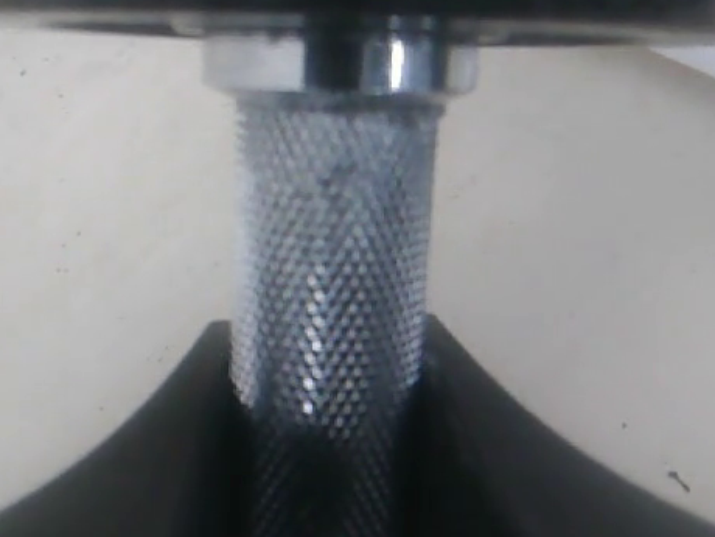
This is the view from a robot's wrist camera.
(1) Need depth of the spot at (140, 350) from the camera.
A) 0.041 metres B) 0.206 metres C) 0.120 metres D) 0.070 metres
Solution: B
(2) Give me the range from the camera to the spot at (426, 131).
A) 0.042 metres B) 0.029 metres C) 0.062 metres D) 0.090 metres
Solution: D
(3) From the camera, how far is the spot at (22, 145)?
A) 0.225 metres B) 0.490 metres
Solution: A
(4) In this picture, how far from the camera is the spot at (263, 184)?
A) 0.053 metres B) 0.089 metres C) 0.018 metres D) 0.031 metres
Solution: B
